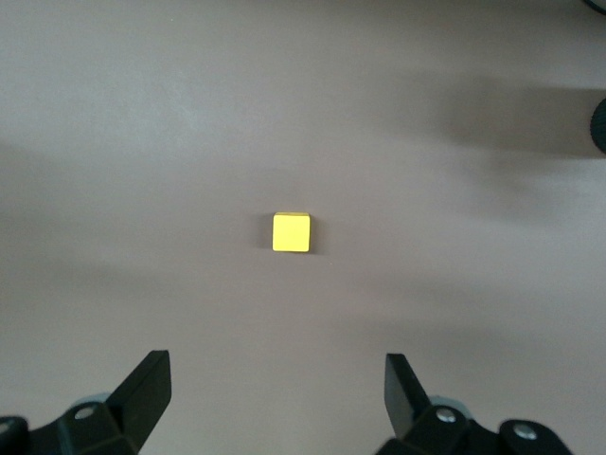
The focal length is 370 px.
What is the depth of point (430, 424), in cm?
10.2
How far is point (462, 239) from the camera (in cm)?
53.8
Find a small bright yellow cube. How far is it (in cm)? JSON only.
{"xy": [291, 227], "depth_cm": 49.6}
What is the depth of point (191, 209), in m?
0.545
